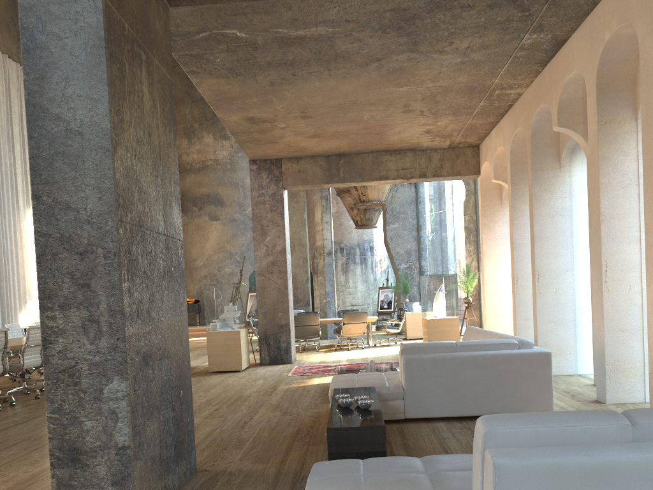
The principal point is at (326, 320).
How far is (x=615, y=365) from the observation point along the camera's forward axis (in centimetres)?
556

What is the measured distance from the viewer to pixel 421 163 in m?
10.3

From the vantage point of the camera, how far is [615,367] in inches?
219

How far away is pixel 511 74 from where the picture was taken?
6950 millimetres

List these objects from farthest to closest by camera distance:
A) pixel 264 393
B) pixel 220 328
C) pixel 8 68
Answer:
pixel 220 328
pixel 8 68
pixel 264 393

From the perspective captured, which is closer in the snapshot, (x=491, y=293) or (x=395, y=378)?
(x=395, y=378)

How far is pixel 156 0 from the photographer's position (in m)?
3.64

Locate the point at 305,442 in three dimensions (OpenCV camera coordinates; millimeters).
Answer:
(-172, 1011, 4659)

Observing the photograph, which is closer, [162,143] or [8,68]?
[162,143]

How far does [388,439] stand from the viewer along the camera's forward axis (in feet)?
15.1

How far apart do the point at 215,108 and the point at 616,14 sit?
489 cm

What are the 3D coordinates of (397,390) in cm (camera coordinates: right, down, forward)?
(65, 64, 515)

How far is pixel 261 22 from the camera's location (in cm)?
535

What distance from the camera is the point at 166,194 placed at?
364 cm

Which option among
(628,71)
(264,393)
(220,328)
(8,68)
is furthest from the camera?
(220,328)

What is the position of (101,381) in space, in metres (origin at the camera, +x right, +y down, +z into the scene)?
(-1.16, 0.31, 2.89)

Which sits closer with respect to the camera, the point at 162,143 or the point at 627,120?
the point at 162,143

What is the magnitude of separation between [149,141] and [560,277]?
592 cm

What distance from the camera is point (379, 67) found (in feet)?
21.5

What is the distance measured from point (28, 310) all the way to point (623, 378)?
53.0 feet

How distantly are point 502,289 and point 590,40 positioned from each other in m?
5.39

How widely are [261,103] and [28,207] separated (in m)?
12.4

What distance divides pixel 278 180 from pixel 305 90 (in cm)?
339
